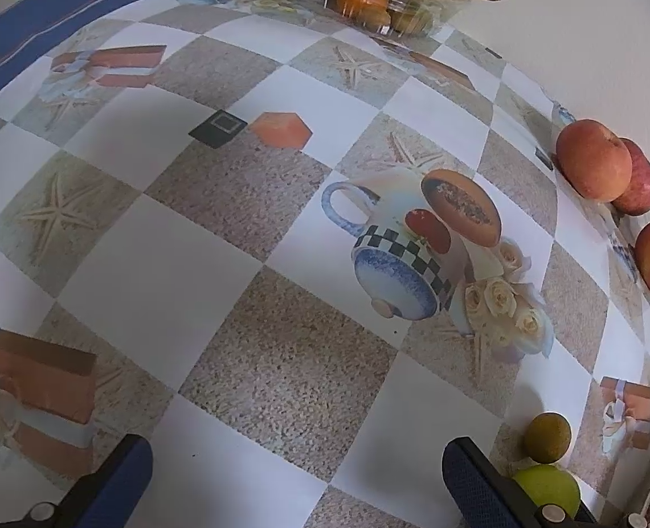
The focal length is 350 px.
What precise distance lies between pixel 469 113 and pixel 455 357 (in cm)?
17.8

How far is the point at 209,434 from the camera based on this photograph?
0.356ft

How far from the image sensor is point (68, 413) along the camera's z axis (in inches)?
3.79

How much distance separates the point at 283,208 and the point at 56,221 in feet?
0.350

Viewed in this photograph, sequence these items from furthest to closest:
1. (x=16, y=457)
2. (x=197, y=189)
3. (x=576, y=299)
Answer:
(x=576, y=299) > (x=197, y=189) > (x=16, y=457)

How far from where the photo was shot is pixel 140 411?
0.345ft

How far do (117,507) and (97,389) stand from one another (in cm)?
5.2

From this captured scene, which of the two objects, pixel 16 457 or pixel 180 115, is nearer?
pixel 16 457

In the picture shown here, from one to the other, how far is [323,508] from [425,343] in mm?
81

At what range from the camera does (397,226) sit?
0.165 meters

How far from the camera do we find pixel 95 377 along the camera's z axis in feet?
0.345

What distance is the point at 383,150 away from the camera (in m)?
0.184

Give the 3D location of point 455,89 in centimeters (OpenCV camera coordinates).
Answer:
(10.3, -14.1, 23.9)

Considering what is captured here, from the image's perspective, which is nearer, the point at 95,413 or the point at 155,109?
the point at 95,413

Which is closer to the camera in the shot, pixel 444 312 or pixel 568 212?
pixel 444 312

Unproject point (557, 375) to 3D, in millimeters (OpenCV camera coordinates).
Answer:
(134, 55, 160)

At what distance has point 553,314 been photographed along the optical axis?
0.567 ft

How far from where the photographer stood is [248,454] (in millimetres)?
109

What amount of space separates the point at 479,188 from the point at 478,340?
0.300 feet

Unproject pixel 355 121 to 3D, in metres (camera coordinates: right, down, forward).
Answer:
(0.018, -0.082, 0.188)

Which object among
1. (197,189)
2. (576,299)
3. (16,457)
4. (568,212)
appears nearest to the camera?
(16,457)

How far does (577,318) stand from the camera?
0.582 feet

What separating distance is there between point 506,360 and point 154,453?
16.4cm
